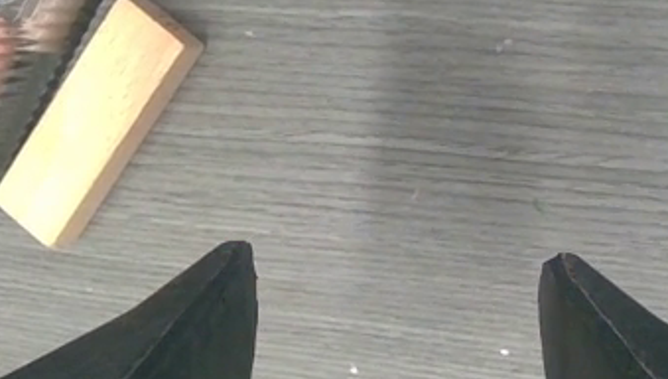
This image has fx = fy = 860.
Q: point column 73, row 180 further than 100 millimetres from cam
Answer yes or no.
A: yes
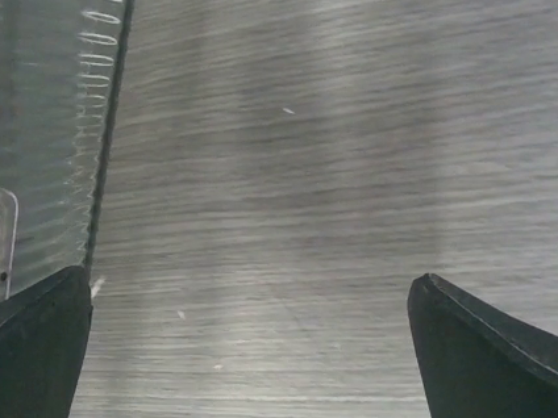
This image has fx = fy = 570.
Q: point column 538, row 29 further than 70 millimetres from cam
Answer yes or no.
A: yes
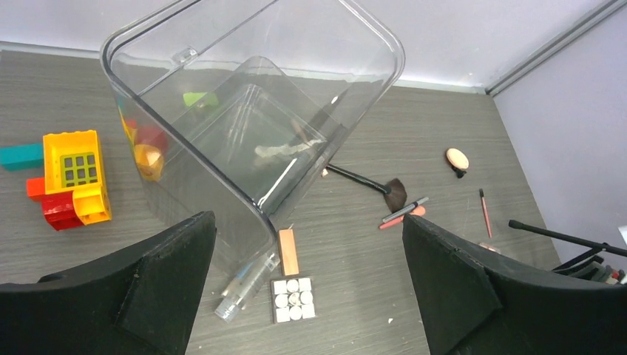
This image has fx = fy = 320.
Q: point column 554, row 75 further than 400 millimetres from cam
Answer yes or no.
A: yes
